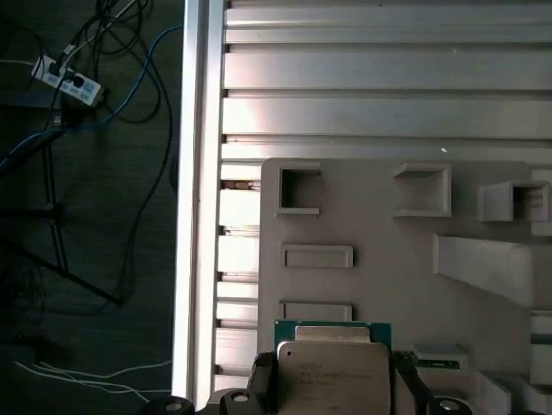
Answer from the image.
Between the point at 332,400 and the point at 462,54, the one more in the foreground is the point at 332,400.
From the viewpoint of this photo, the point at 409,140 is thirty-three centimetres away.
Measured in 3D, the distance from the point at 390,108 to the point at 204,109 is sixteen centimetres.
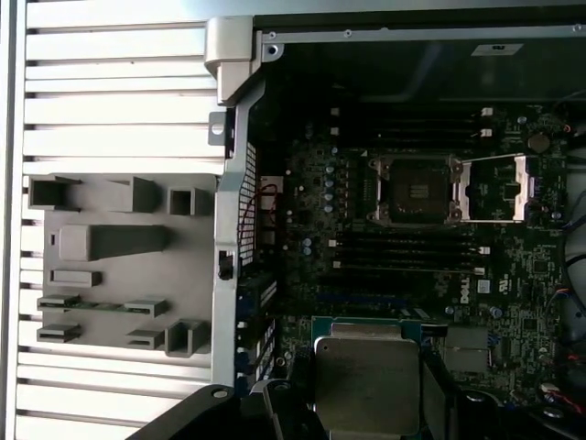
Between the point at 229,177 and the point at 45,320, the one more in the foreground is the point at 229,177.
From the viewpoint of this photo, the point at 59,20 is forty-five centimetres away.
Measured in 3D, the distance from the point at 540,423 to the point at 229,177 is twenty-one centimetres.
